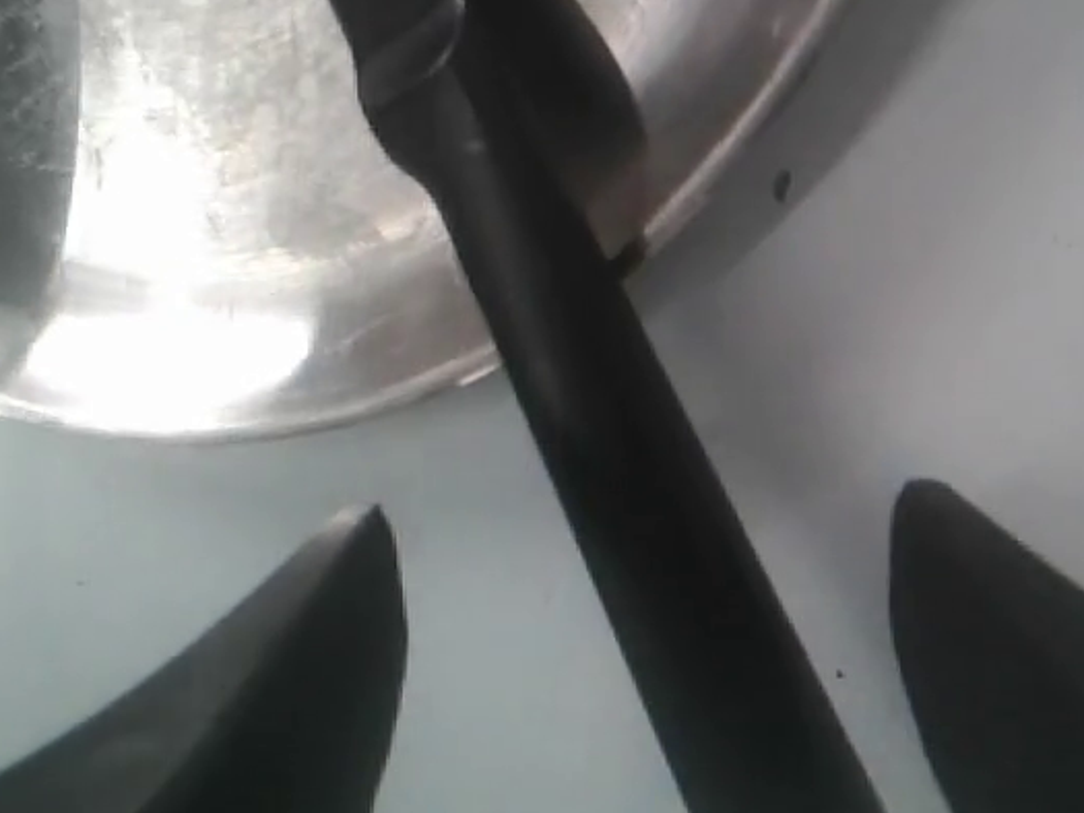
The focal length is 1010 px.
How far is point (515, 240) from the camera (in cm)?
10.2
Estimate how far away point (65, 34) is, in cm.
16.8
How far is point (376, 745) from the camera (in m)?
0.078
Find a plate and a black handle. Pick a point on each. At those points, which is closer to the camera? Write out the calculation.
Plate: at (257, 279), depth: about 16.6 cm
Black handle: at (783, 805), depth: about 10.2 cm
Depths: 10.2 < 16.6
Answer: black handle
